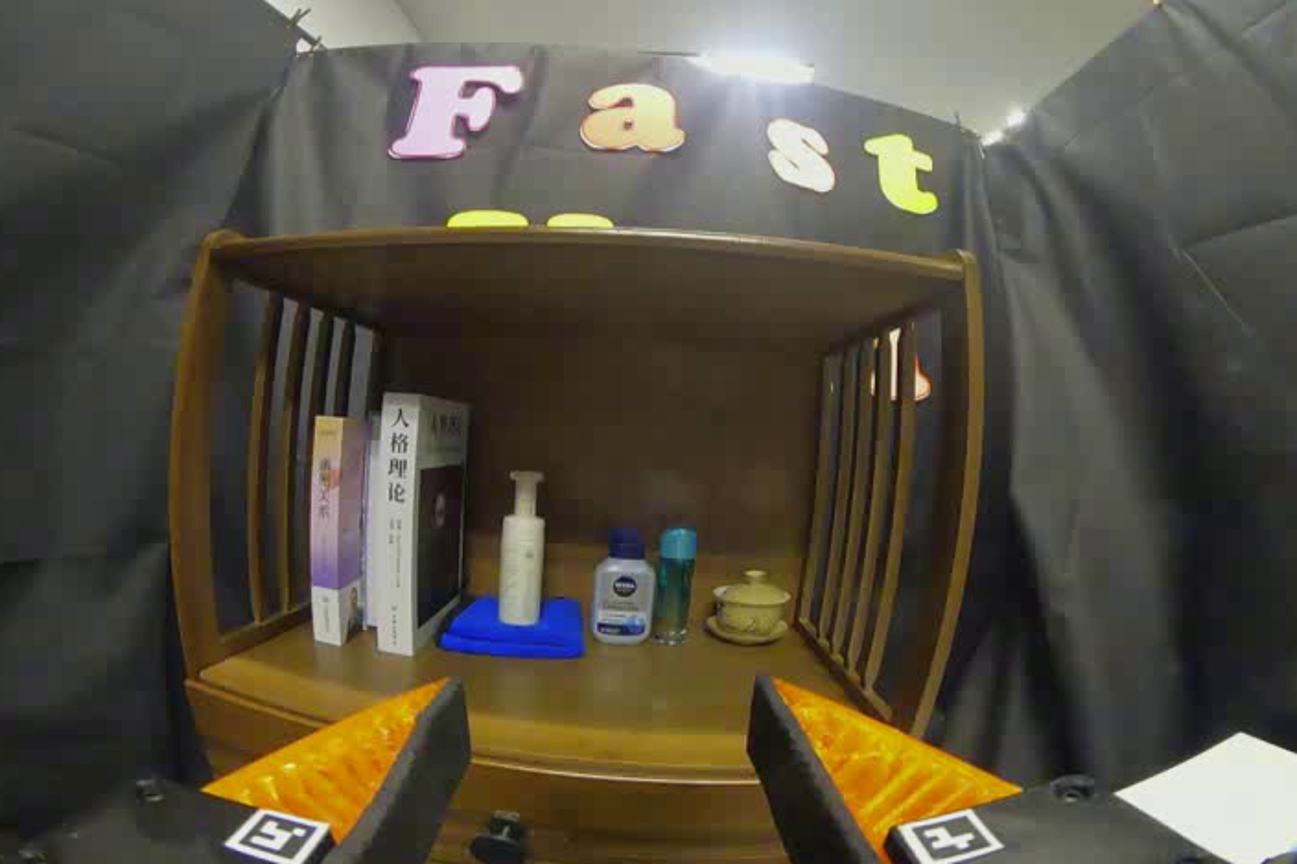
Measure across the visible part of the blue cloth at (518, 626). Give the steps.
Physical size ~ 12.8 cm
Endpoints: (448, 625), (581, 628)
Size in pixels = sqrt((581 - 448)**2 + (628 - 625)**2) = 133 px
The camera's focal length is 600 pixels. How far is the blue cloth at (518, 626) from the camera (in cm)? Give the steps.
Distance from the camera = focal length * physical size / size in pixels = 600 * 12.8 / 133 = 57.7 cm
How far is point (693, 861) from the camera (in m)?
0.33
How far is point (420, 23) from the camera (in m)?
1.47
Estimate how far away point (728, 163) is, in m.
1.06
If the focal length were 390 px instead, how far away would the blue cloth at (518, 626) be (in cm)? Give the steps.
Distance from the camera = focal length * physical size / size in pixels = 390 * 12.8 / 133 = 37.5 cm
